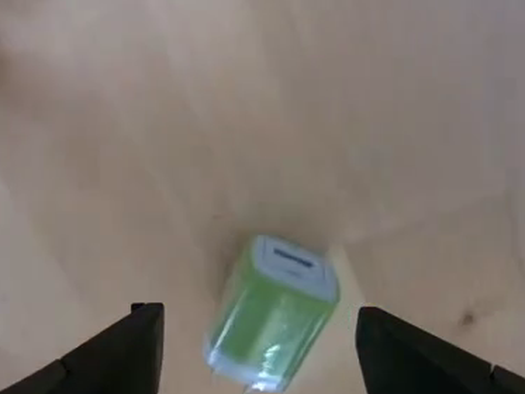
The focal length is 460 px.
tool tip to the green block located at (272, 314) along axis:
1.3 centimeters.
